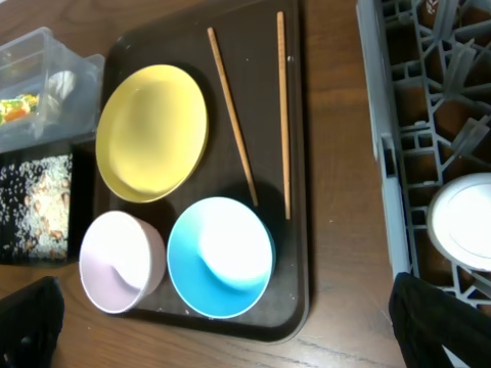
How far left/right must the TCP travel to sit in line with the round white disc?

15.5cm to the right

